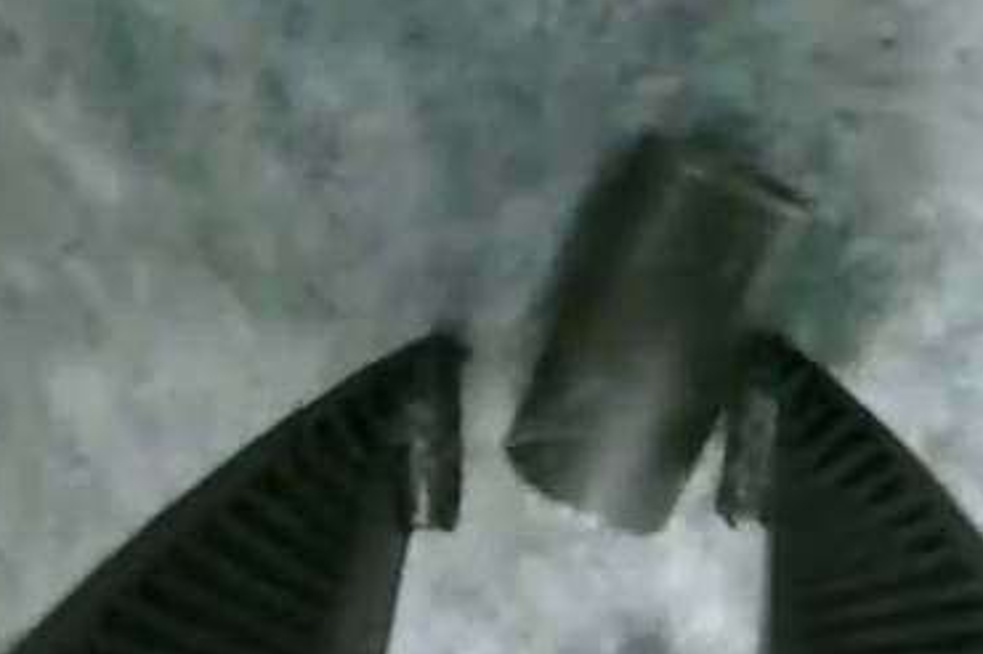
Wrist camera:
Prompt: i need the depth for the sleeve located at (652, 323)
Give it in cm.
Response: 11.5 cm

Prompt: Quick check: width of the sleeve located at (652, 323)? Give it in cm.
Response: 2.0 cm

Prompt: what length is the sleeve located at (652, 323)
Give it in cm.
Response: 3.9 cm

